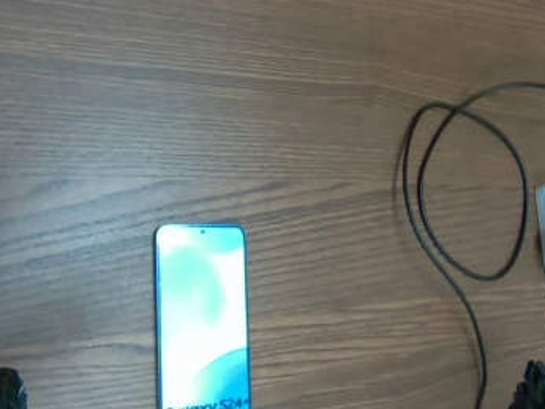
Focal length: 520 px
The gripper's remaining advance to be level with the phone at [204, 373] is 24 cm.
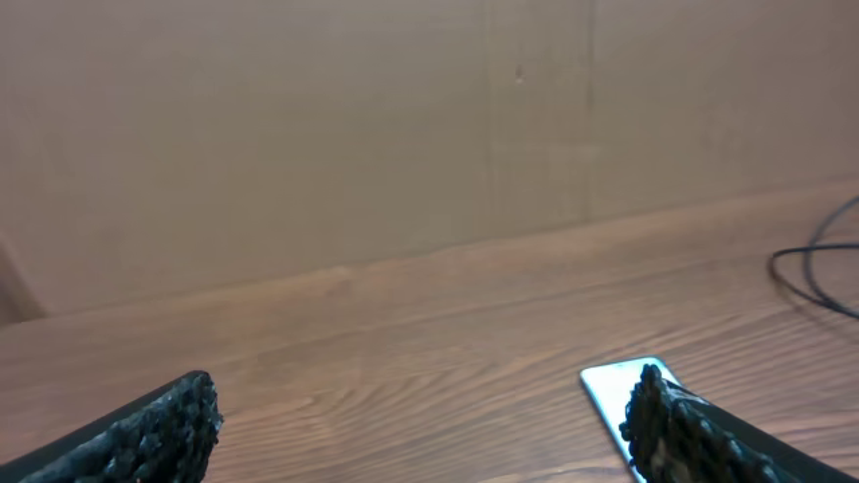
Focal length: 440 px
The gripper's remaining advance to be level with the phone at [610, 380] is 22 cm.
